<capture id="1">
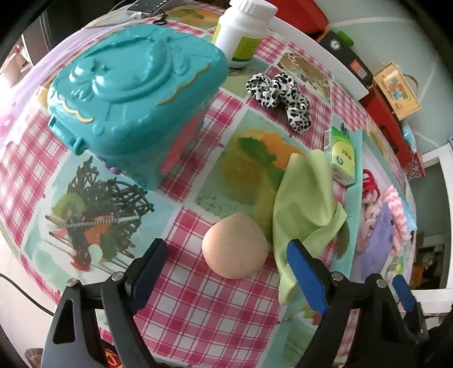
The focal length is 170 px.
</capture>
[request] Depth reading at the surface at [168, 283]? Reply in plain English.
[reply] The surface at [168, 283] appears at a camera distance of 11.1 cm.
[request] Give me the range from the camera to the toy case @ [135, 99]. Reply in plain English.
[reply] The estimated depth of the toy case @ [135, 99] from the camera is 4.8 cm.
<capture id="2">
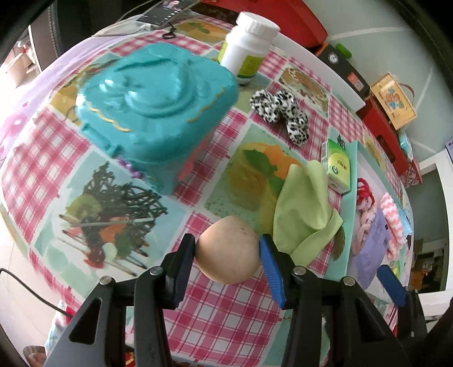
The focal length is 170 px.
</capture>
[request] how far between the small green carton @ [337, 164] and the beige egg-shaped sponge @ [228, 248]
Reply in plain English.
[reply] The small green carton @ [337, 164] and the beige egg-shaped sponge @ [228, 248] are 17.9 cm apart.
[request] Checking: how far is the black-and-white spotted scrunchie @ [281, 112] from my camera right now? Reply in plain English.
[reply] Looking through the camera, the black-and-white spotted scrunchie @ [281, 112] is about 17.1 cm away.
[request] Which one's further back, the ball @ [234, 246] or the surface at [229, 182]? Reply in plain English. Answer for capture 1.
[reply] Of the pair the ball @ [234, 246] and the surface at [229, 182], the one farther out is the surface at [229, 182].
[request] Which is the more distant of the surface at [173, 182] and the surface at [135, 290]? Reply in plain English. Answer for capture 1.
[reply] Measured from the camera, the farther of the surface at [173, 182] and the surface at [135, 290] is the surface at [173, 182].
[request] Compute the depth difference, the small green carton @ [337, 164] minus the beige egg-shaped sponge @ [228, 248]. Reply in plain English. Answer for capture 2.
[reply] Relative to the beige egg-shaped sponge @ [228, 248], the small green carton @ [337, 164] is further back by 8.0 cm.
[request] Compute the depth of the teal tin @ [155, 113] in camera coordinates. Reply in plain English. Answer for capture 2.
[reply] From where the picture was taken, the teal tin @ [155, 113] is about 6.4 cm away.
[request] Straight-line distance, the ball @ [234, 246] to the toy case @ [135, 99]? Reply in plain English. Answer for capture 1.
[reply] The segment joining the ball @ [234, 246] and the toy case @ [135, 99] has a length of 10.6 cm.
